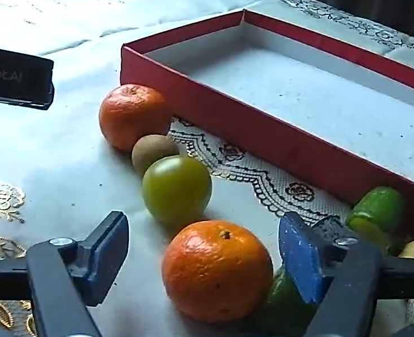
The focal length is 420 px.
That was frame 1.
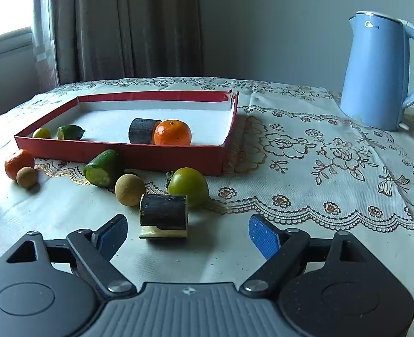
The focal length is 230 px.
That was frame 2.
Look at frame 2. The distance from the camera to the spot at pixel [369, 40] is 313 millimeters.
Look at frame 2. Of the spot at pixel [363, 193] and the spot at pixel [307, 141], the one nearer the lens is the spot at pixel [363, 193].
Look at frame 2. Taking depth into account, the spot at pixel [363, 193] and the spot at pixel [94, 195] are 282 millimeters apart.
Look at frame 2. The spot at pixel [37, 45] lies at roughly 661 millimeters from the camera.
